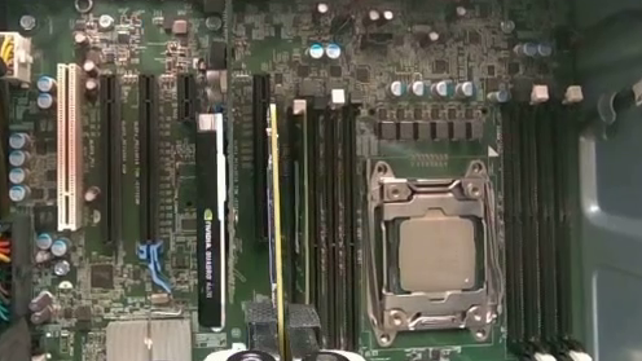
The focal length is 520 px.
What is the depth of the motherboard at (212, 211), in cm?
28.9
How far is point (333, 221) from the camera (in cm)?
28.3
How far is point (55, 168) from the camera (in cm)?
27.3
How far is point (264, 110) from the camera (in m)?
0.275
